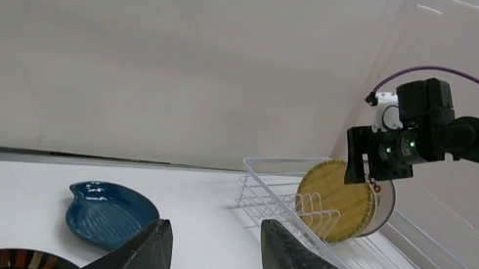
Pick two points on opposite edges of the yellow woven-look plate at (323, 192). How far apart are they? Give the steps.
Physical span ≈ 17.0 cm
Edge pixels: (307, 173), (363, 229)
Span in pixels = sqrt((363 - 307)^2 + (229 - 173)^2) = 79 px
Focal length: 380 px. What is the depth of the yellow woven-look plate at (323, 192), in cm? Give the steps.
Distance = focal length * physical span / span in pixels = 380 * 17.0 / 79 = 81.8 cm
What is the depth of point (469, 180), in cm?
85.9
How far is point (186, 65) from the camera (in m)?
0.801
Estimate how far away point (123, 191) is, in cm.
69.8
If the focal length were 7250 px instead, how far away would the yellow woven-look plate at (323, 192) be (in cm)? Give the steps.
Distance = focal length * physical span / span in pixels = 7250 * 17.0 / 79 = 1560.1 cm
